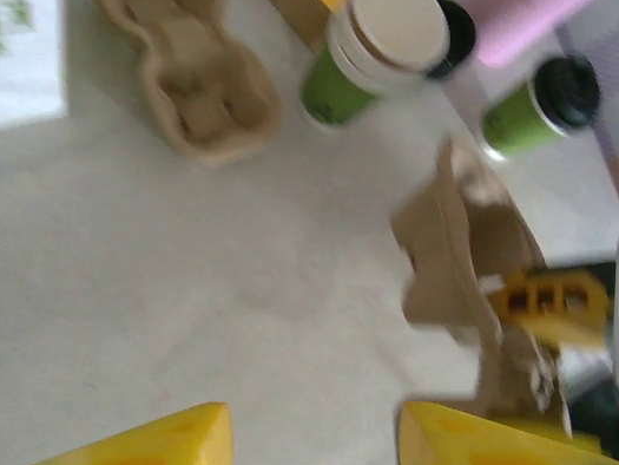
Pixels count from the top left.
If you had to point to where the brown pulp cup carrier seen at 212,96 is, would you point right or left of centre?
Left.
If this image is rotated 90 degrees clockwise, would the brown pulp cup carrier end up below or above the gripper?
Above.
Which side should I shove the white paper bag seen at 2,40 from, right or left, so it slides out of the frame across the more distant side edge?
Left.
